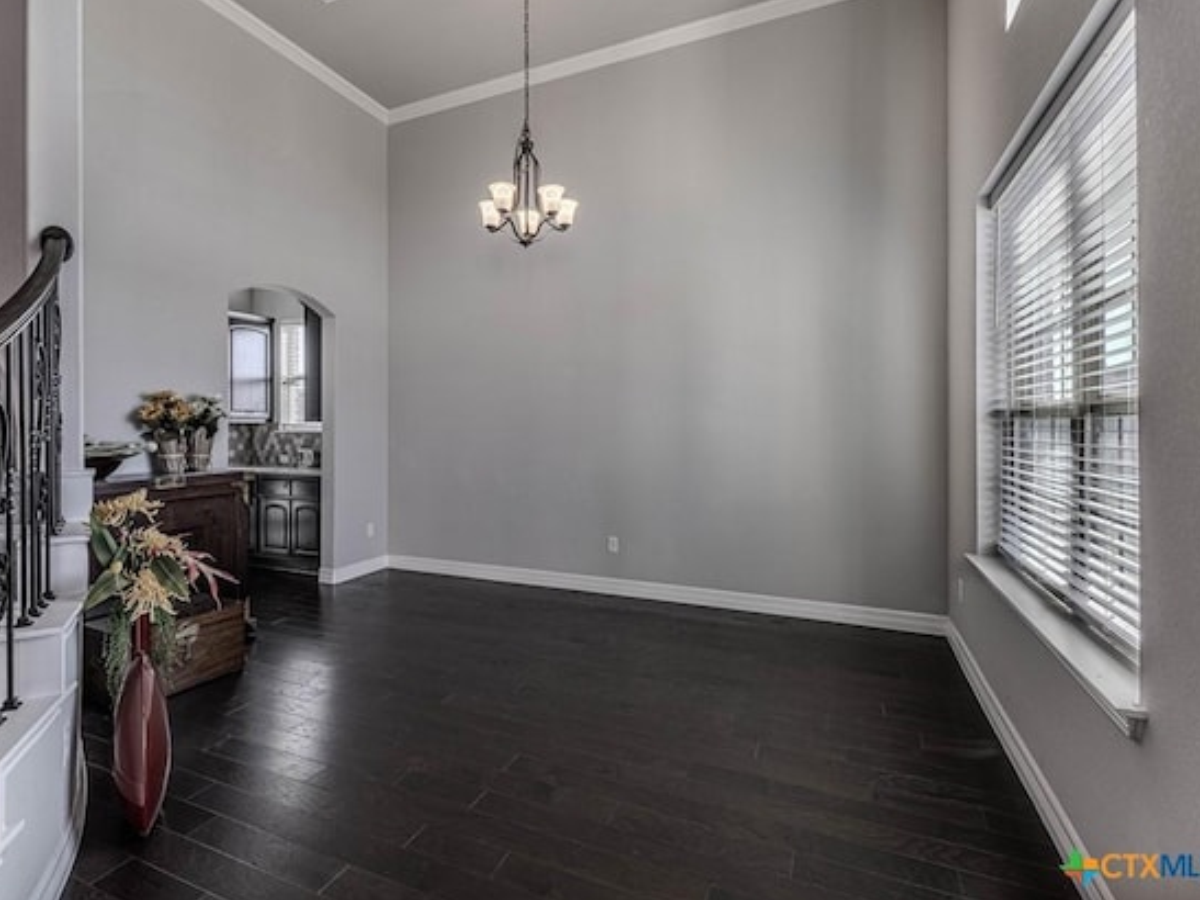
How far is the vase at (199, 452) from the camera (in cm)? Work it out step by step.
Endpoints: (201, 428), (197, 471)
Real size ≈ 28.2 cm
Apparent size = √((201 − 197)² + (471 − 428)²) = 43 px
Focal length ≈ 640 px
Distance = focal length × real size / apparent size = 640 × 28.2 / 43 = 419.7 cm
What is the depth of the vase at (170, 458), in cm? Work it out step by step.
Endpoints: (170, 436), (170, 486)
Real size ≈ 30.4 cm
Apparent size = 486 − 436 = 50 px
Distance = focal length × real size / apparent size = 640 × 30.4 / 50 = 389.1 cm
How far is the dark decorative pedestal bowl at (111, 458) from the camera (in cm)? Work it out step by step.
Endpoints: (84, 447), (145, 450)
Real size ≈ 33.4 cm
Apparent size = √((145 − 84)² + (450 − 447)²) = 61 px
Distance = focal length × real size / apparent size = 640 × 33.4 / 61 = 350.4 cm
